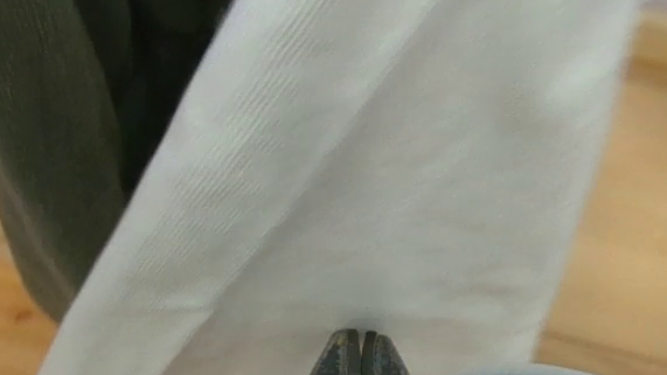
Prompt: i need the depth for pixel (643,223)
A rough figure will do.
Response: Its depth is about 428 millimeters.

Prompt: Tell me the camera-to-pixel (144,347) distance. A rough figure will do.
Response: It's roughly 134 millimeters from the lens.

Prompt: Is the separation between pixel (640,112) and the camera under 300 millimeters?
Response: No

